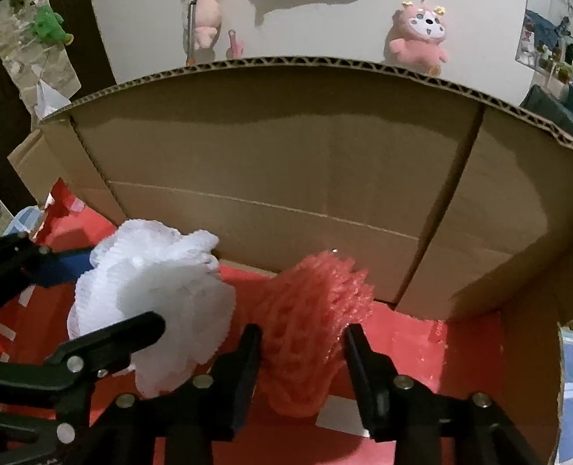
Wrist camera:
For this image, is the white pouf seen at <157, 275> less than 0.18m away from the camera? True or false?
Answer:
True.
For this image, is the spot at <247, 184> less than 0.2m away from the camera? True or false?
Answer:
True.
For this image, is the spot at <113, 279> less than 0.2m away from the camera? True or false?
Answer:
True.
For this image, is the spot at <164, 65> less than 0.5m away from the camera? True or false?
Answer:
False.
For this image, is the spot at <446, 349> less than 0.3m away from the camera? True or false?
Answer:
True.
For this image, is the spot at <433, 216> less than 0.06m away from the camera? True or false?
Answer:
False.
